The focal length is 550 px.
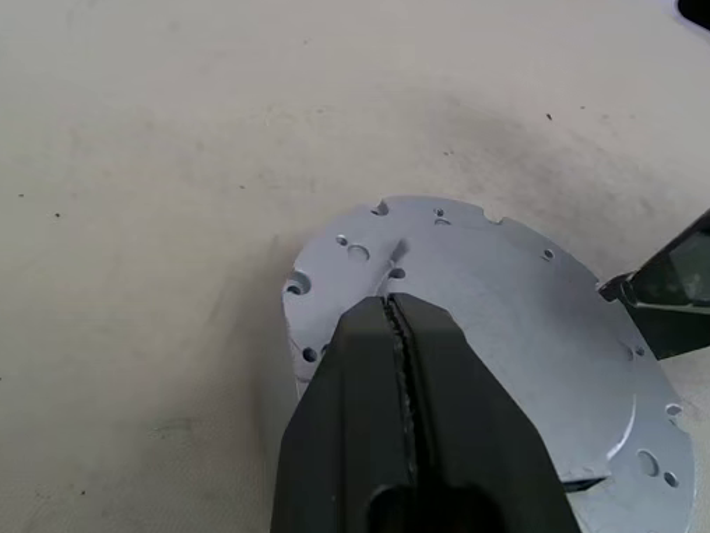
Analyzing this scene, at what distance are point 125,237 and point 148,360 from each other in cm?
3.6

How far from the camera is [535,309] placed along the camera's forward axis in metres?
0.129

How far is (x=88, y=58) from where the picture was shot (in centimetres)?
17.7

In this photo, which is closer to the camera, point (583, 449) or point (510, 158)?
point (583, 449)

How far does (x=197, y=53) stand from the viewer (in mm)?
202

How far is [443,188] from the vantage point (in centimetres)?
20.9

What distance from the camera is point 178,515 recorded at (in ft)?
0.346

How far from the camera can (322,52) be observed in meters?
0.236

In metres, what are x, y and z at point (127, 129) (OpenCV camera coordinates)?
(-0.069, -0.042, 0.164)

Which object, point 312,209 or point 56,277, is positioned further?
point 312,209

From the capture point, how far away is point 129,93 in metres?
0.174

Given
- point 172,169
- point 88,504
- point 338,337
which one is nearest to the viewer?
point 338,337

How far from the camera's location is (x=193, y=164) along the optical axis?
16.6 cm

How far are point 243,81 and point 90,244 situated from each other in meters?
0.096

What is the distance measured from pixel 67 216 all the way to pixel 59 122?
0.119 ft

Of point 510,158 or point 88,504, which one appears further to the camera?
point 510,158

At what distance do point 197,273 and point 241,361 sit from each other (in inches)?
1.06

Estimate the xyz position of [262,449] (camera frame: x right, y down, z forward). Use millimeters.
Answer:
(-21, 41, 121)

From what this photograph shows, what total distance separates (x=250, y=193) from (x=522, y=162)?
0.426ft

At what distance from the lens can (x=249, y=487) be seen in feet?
0.377

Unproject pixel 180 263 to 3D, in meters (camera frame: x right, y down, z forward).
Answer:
(-0.045, -0.001, 0.142)

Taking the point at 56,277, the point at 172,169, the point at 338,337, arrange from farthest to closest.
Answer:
the point at 172,169, the point at 56,277, the point at 338,337

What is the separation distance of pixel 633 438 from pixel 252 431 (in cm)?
8.1
